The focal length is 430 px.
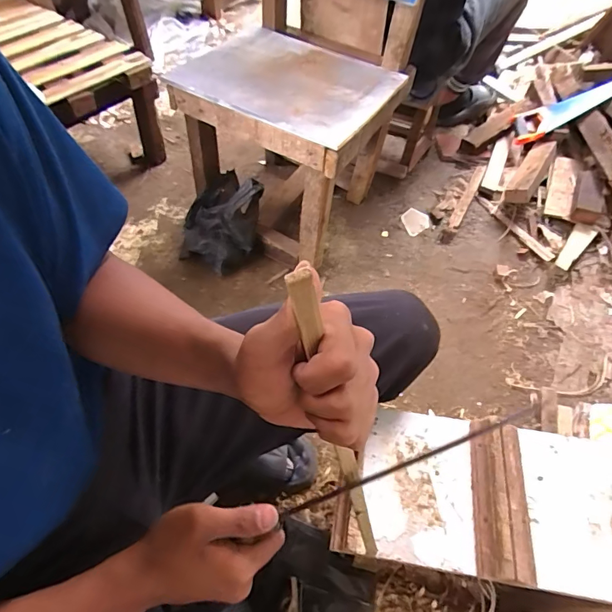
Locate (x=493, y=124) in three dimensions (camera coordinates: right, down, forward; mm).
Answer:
(610, -588, 1388)

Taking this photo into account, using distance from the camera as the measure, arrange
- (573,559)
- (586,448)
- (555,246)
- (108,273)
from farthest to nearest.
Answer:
(555,246) → (586,448) → (573,559) → (108,273)

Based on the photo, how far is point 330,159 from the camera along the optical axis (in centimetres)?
79.3

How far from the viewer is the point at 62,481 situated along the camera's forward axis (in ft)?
1.099

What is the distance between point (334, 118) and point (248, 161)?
629 mm

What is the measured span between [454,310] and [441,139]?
669 mm

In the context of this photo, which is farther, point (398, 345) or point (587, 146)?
point (587, 146)

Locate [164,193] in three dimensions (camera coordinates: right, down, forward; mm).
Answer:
(-426, -339, 1287)

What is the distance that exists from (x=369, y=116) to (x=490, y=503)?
706 mm

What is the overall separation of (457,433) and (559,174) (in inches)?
43.55

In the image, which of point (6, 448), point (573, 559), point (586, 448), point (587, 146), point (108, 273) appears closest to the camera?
point (6, 448)

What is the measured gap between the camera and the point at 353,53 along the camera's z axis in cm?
99.7

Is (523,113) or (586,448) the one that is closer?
(586,448)

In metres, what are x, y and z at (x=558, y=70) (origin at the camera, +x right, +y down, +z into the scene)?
(0.890, -0.832, 1.508)

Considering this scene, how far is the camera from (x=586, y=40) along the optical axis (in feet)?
5.497

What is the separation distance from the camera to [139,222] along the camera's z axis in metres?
1.189

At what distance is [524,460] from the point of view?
0.533 metres

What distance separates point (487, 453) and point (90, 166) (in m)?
0.526

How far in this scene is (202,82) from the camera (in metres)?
0.861

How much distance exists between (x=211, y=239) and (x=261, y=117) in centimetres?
34.1

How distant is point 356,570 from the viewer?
686mm

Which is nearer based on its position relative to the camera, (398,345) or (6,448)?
(6,448)

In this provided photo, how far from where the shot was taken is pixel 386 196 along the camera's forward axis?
4.206 feet
